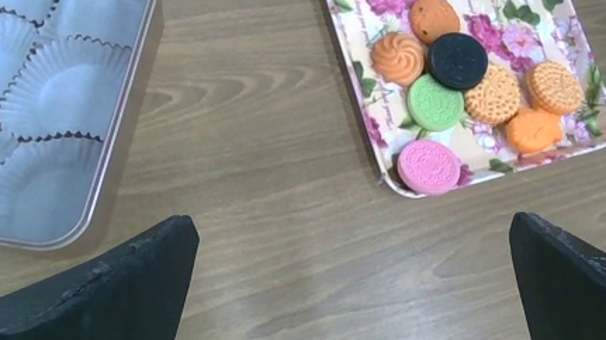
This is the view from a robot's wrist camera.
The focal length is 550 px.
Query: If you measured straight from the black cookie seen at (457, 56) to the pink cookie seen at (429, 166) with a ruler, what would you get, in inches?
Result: approximately 3.4 in
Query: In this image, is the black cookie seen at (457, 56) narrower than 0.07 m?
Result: yes
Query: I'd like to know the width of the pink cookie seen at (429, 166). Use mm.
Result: approximately 43 mm
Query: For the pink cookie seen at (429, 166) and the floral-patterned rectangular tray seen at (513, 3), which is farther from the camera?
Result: the floral-patterned rectangular tray
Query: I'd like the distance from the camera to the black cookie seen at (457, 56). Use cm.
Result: approximately 40.8 cm
